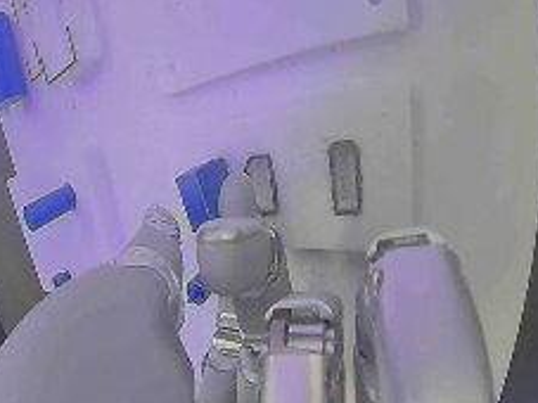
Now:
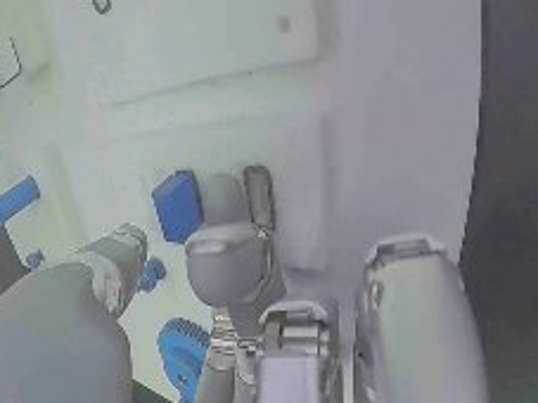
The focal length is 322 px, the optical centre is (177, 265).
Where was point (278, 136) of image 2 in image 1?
[366, 109]
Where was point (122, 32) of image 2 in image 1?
[195, 14]
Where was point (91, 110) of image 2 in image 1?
[148, 104]
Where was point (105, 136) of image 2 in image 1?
[163, 131]
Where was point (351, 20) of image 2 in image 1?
out of view
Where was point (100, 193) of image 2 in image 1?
[149, 198]
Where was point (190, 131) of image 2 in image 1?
[269, 113]
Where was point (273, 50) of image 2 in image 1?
[363, 23]
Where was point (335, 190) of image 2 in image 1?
[419, 167]
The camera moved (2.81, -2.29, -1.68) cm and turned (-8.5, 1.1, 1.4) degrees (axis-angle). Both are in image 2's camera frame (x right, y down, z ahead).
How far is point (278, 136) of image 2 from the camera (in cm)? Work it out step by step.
Match in image 1: (366, 109)
Lens distortion: too large to triangulate
Depth ≈ 10.8 cm
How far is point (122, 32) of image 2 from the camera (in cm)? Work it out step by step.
Match in image 1: (195, 14)
Lens distortion: too large to triangulate
Depth ≈ 12.6 cm
